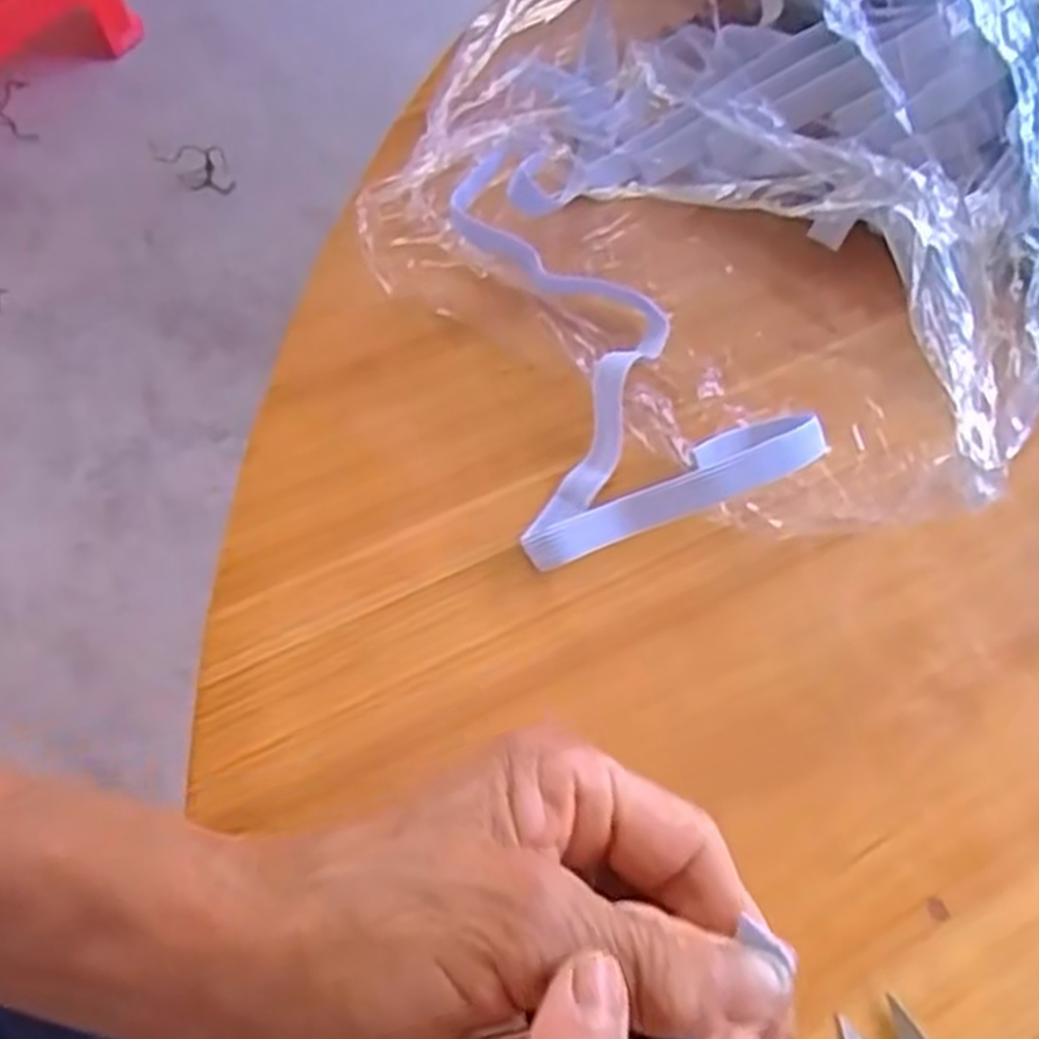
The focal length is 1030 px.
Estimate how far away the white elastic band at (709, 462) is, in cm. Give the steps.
Opposite edges: (501, 145), (646, 532)
True size: about 14.1 cm
Size in pixels = sqrt((646 - 501)^2 + (532 - 145)^2) = 413 px
Depth = focal length * true size / size in pixels = 1030 * 14.1 / 413 = 35.2 cm
